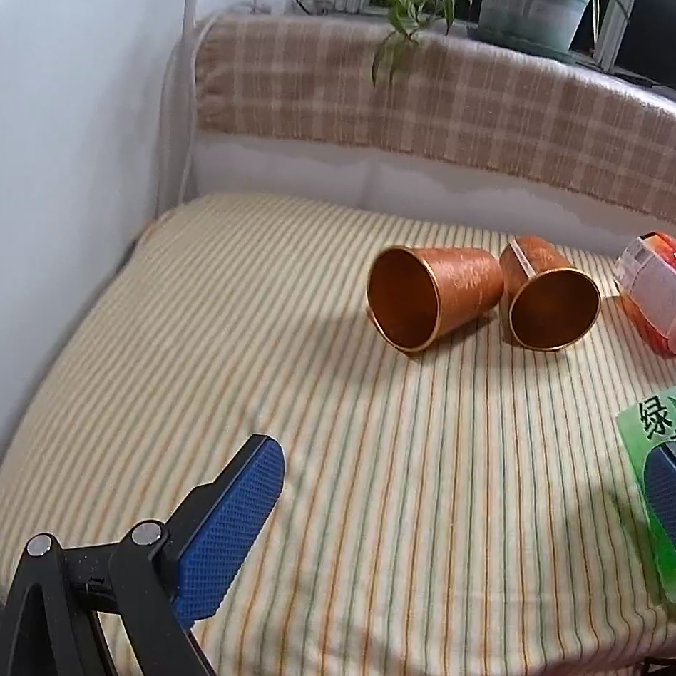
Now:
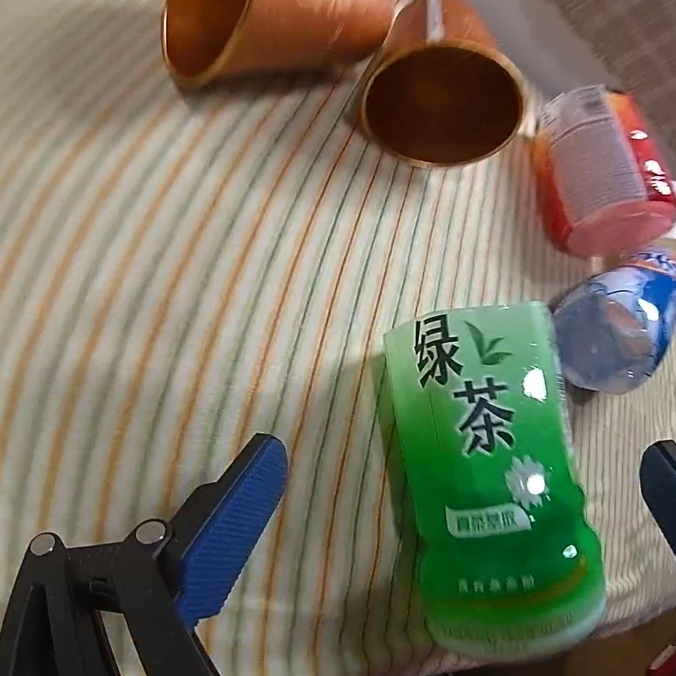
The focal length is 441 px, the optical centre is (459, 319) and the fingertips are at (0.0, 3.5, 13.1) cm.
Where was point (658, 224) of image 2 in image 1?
out of view
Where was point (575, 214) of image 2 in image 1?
[663, 329]
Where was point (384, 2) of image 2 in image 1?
[493, 264]
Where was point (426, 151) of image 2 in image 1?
[556, 340]
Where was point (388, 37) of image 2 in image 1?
[505, 284]
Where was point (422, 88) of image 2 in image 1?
[537, 305]
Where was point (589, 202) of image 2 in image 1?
[667, 317]
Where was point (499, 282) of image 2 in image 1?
[636, 394]
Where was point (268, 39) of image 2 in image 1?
[451, 316]
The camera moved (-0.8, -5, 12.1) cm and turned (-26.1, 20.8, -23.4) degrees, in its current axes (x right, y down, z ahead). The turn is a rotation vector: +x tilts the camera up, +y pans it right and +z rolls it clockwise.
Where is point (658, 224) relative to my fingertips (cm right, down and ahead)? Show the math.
In image 1: out of view, so can't triangulate
Estimated depth ≈ 26.3 cm
Right of the camera ≈ 13.0 cm
Down from the camera ≈ -6.2 cm
Offset = (right, down, depth) - fingertips = (13.0, -6.2, 26.3) - (0.0, 3.5, 13.1) = (13.0, -9.7, 13.2) cm
Between the fingers? no
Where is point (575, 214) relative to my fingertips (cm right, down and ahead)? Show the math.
In image 1: (663, 329)
Lens distortion: too large to triangulate
Estimated depth ≈ 25.4 cm
Right of the camera ≈ 7.0 cm
Down from the camera ≈ -6.3 cm
Offset = (right, down, depth) - fingertips = (7.0, -6.3, 25.4) - (0.0, 3.5, 13.1) = (7.0, -9.8, 12.3) cm
Between the fingers? no
